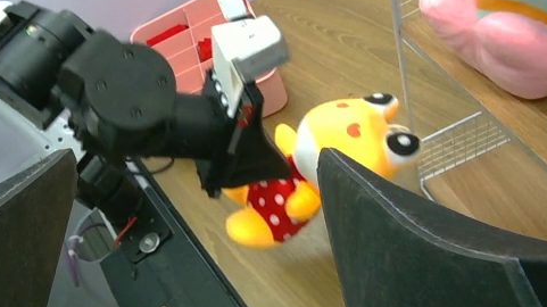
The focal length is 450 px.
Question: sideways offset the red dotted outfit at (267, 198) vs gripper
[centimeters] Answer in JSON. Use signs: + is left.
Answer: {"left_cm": -6.0}

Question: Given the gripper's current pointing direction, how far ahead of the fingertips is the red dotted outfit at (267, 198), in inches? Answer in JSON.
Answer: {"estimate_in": 5.1}

